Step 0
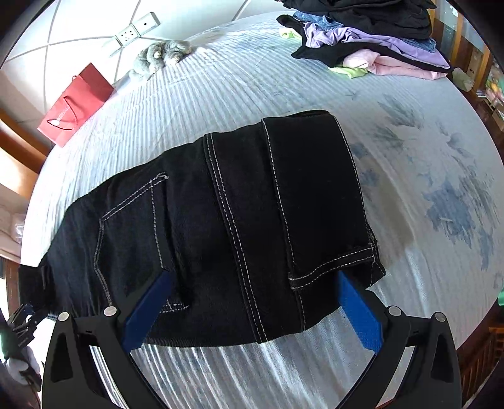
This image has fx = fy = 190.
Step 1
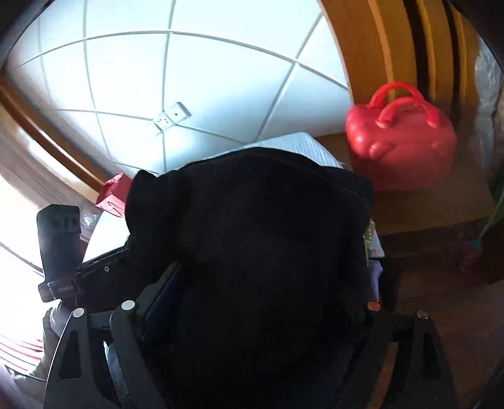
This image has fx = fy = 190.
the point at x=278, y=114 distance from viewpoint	630mm.
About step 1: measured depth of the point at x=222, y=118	675mm.
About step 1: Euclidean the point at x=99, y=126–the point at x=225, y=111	700mm.
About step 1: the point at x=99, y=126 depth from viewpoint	704mm.
